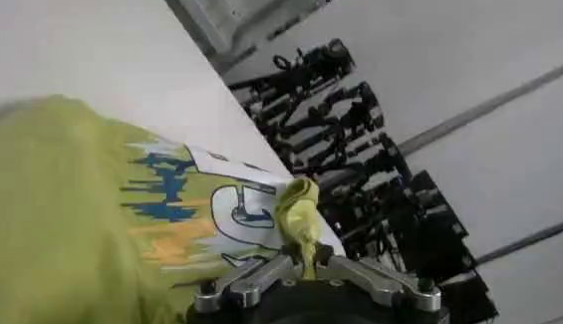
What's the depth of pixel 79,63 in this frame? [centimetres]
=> 27.5 centimetres
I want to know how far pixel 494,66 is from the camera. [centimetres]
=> 175.0 centimetres
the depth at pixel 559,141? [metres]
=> 2.018 metres
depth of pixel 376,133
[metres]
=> 1.754 metres
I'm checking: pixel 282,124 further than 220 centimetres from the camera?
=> No
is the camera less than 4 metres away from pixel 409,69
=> Yes
